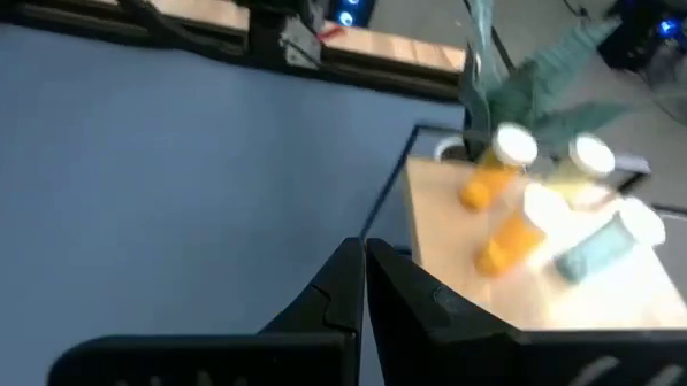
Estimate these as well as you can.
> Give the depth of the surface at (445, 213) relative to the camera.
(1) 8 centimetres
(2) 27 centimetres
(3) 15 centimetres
(2)
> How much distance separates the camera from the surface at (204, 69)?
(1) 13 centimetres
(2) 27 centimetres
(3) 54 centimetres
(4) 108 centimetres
(3)
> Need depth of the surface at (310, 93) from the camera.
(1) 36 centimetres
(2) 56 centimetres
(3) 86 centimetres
(2)
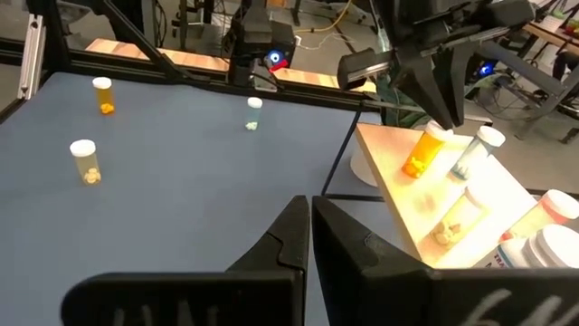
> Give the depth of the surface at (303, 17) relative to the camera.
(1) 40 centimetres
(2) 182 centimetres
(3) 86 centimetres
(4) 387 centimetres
(4)
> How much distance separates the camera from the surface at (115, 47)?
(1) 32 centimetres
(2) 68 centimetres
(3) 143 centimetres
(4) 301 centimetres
(2)
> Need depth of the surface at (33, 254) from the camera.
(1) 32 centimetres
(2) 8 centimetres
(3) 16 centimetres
(1)
